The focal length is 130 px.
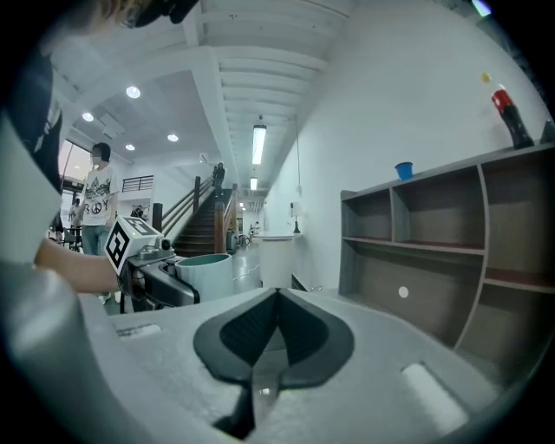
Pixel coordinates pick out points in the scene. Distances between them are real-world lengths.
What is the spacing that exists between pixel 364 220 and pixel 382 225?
0.126 m

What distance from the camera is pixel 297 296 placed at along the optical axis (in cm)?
9.1

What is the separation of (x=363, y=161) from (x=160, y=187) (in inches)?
142.37

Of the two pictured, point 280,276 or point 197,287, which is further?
point 280,276

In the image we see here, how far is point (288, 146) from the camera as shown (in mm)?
2195

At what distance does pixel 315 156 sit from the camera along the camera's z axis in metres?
1.277

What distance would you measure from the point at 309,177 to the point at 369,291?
1254mm

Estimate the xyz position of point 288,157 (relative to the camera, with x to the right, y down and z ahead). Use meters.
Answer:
(0.178, -1.180, 2.237)

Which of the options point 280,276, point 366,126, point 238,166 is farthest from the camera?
point 238,166

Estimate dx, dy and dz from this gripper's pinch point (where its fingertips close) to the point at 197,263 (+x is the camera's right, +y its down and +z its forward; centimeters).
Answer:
(-12.5, 1.4, 8.1)

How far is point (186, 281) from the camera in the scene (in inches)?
5.19

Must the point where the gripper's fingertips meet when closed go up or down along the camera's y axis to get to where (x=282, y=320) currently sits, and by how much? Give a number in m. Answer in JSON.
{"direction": "down", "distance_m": 0.028}

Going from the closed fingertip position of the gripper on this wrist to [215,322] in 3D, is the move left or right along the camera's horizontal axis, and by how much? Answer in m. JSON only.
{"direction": "left", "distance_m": 0.024}

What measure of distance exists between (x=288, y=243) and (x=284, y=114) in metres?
2.006

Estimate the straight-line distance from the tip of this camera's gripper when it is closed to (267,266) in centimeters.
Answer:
116.8

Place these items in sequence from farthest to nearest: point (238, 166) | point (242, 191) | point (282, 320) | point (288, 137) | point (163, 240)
point (242, 191) > point (238, 166) > point (288, 137) > point (163, 240) > point (282, 320)

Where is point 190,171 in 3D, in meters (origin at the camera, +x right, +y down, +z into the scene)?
(-2.897, -1.670, 3.666)

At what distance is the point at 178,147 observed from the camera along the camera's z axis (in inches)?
111.65

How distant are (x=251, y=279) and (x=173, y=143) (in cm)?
391.3

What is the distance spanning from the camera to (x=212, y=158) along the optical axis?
12.015 feet

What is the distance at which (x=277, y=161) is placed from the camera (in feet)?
9.965

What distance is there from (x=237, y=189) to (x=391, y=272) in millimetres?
4346

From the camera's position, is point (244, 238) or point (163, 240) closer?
point (163, 240)

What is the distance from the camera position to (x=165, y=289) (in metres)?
0.112

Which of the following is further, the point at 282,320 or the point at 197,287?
the point at 197,287

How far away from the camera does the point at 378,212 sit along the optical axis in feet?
1.884

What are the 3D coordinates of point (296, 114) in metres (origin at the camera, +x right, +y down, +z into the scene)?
(0.282, -1.722, 1.747)
